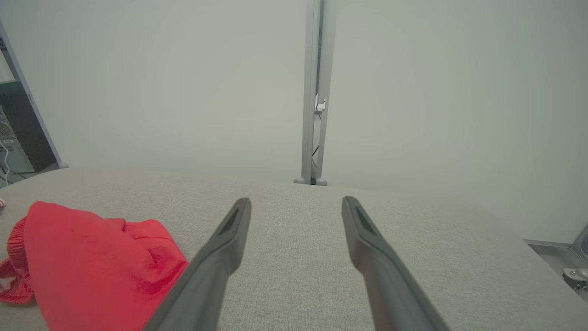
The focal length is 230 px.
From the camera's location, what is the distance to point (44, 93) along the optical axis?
0.752 meters

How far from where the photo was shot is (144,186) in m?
0.455

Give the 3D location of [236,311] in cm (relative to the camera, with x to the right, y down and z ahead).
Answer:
(-5.7, 13.0, 22.8)

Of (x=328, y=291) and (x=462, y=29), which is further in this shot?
(x=462, y=29)

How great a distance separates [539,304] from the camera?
0.806 ft

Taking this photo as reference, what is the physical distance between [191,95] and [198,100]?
0.080 ft

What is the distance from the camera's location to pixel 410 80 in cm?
60.9

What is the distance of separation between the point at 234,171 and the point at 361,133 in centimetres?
44.7

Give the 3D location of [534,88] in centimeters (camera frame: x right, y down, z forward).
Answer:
(63.9, -25.3, 56.6)

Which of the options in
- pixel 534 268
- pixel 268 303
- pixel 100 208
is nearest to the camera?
pixel 268 303

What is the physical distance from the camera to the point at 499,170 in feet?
2.236

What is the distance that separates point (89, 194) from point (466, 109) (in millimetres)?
925

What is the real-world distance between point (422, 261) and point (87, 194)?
23.02 inches

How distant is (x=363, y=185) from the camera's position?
0.778 metres

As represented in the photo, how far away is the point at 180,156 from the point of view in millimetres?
812

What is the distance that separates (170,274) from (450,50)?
0.759 metres

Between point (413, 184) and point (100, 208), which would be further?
point (413, 184)

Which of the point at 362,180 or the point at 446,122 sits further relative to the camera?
the point at 362,180

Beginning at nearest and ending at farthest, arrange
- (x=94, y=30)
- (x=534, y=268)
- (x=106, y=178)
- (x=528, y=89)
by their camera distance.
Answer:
(x=534, y=268) < (x=106, y=178) < (x=528, y=89) < (x=94, y=30)

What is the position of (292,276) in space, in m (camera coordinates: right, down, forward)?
(0.000, 0.109, 0.266)

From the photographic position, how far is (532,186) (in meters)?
0.686

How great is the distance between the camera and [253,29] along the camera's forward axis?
602 mm

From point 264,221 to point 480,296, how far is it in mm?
290
